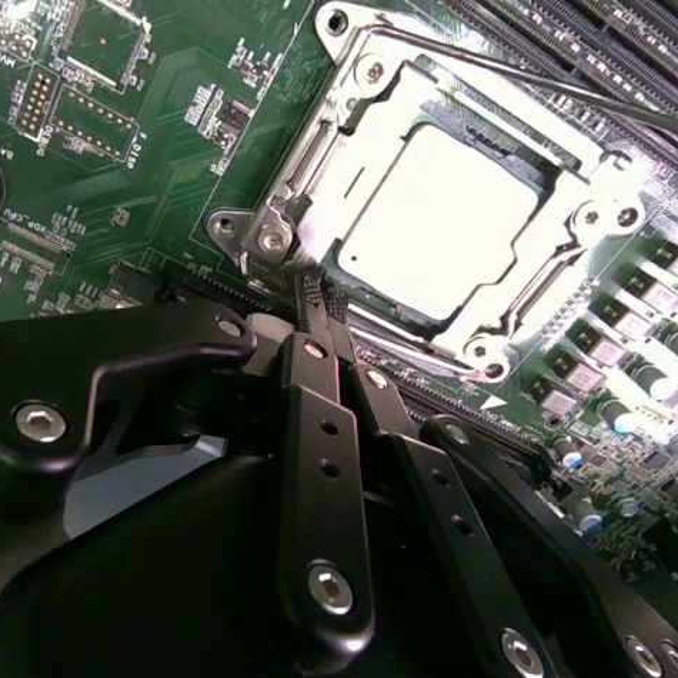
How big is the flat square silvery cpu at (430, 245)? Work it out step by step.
Actual size ≈ 4.2 cm
Edges: (395, 299), (488, 158)
Size in pixels = √((488 − 395)² + (299 − 158)²) = 169 px
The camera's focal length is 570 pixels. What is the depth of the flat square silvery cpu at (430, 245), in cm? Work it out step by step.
Depth = focal length × actual size ÷ size in pixels = 570 × 4.2 ÷ 169 = 14.2 cm
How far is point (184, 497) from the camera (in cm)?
7.8
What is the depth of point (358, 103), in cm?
13.3
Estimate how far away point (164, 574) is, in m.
0.066
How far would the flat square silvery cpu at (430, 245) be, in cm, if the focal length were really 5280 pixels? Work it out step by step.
Depth = focal length × actual size ÷ size in pixels = 5280 × 4.2 ÷ 169 = 131.2 cm
